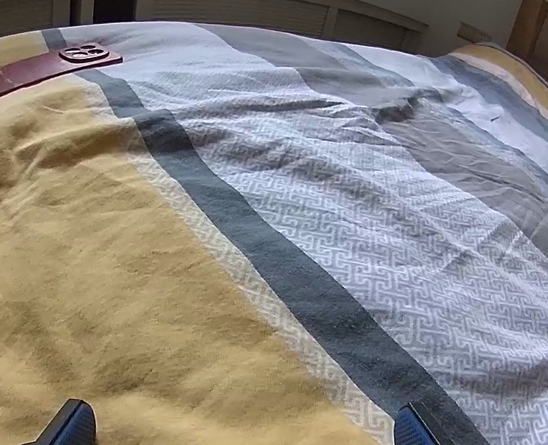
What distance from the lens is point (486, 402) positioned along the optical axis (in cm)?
12.6

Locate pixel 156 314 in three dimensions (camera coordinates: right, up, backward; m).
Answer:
(-0.042, -0.032, -0.133)

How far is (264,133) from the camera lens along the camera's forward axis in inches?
9.51

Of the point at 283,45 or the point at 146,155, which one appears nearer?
the point at 146,155

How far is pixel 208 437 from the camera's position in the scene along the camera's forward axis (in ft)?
0.33

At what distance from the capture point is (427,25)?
1.75 metres

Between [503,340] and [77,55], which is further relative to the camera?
[77,55]

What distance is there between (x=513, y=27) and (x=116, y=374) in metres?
1.95

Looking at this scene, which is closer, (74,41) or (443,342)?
(443,342)

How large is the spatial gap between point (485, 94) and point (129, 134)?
2.889 feet

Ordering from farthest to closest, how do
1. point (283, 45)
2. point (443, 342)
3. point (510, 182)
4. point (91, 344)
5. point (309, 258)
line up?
point (283, 45) > point (510, 182) > point (309, 258) > point (443, 342) > point (91, 344)

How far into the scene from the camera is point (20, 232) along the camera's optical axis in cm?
14.9

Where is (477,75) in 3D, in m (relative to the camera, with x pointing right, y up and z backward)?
(0.587, 0.450, -0.970)

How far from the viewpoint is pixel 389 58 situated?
680mm

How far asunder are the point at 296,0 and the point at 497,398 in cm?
144.1

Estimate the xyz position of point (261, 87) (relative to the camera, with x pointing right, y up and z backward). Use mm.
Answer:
(-9, 117, -322)

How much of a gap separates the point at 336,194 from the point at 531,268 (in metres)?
0.14

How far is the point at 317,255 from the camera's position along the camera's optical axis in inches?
6.77

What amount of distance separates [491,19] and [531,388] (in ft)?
6.40

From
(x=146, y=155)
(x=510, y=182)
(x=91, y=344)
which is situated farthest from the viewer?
(x=510, y=182)

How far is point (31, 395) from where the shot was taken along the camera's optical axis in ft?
0.33

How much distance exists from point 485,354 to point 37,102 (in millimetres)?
291

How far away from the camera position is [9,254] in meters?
0.14
